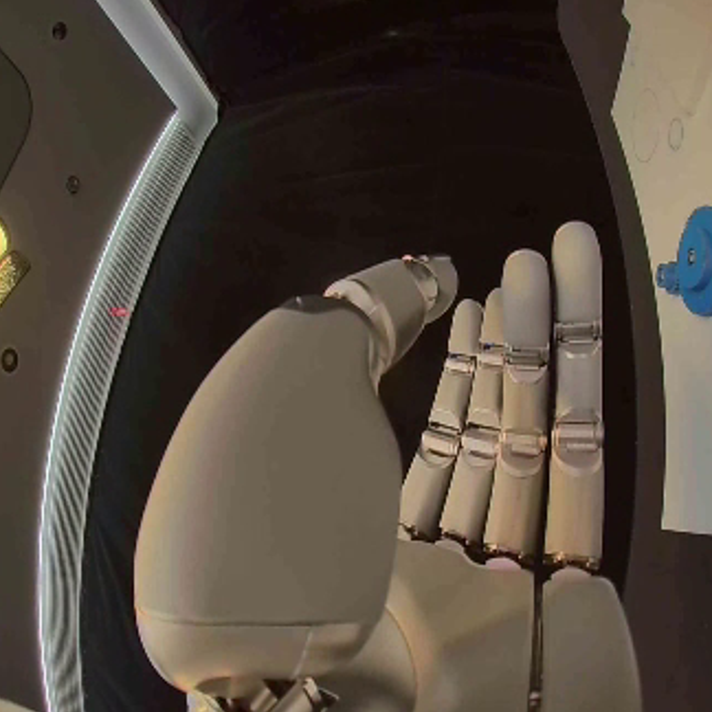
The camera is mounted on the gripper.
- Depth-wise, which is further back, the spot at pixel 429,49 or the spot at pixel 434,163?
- The spot at pixel 429,49.
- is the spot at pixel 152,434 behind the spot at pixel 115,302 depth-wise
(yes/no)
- No.
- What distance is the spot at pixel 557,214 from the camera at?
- 65.5 centimeters.
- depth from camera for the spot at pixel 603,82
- 26.6 centimeters.
